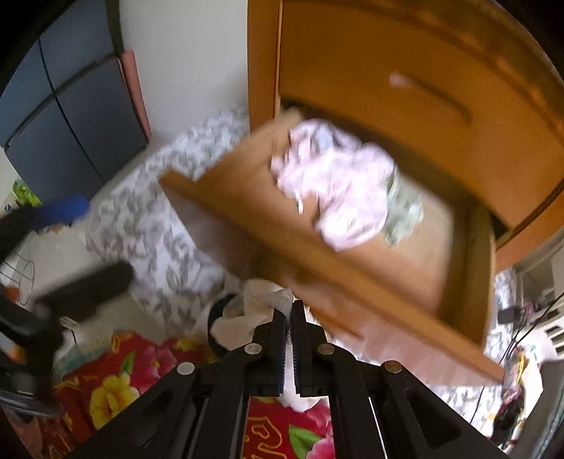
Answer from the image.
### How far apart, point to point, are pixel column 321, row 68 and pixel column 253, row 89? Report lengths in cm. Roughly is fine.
That's roughly 11 cm.

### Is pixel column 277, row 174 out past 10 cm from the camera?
yes

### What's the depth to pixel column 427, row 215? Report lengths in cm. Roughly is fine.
Looks like 29 cm.

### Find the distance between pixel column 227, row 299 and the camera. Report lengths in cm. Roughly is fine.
That's 28 cm.

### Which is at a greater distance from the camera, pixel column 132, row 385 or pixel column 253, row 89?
I think pixel column 253, row 89.

